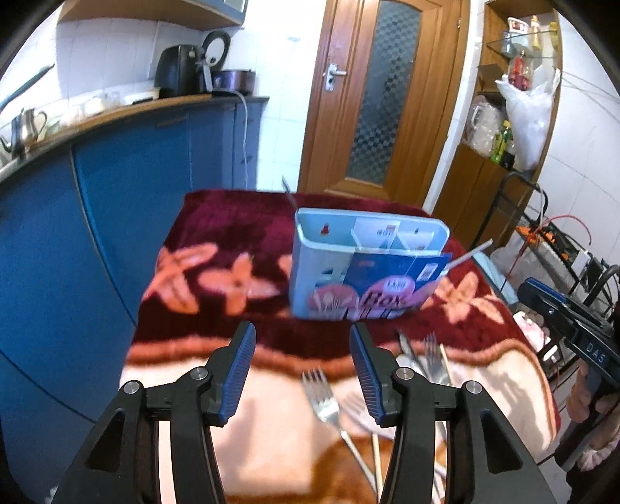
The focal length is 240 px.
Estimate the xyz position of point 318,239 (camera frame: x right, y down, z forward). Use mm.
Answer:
(15, -29, 267)

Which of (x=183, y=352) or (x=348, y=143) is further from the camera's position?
(x=348, y=143)

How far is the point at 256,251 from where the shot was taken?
1.127ft

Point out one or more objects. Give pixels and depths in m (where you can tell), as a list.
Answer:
- label [382,296]: 0.252 m
- flowered blanket [232,252]: 0.333 m
- blue utensil box [360,267]: 0.216 m
- forks [323,395]: 0.199 m
- spoon [407,362]

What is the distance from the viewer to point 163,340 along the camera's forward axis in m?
0.214

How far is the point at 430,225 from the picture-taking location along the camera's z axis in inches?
10.88

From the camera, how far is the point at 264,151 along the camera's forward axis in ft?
4.726

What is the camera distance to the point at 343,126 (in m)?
1.241

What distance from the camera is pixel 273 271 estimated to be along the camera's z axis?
12.53 inches

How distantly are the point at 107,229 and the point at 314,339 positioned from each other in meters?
0.581

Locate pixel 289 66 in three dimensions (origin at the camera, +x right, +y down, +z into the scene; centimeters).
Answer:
(-9.0, -117.6, 105.7)

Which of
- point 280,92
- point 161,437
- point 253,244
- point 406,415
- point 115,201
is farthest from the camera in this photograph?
point 280,92

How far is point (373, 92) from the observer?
1.078m

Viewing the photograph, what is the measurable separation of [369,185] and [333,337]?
1.402 meters

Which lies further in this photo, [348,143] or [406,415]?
[348,143]

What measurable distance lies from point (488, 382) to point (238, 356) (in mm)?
310

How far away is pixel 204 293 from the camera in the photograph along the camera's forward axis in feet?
0.930

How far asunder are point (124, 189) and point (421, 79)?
1.528 meters
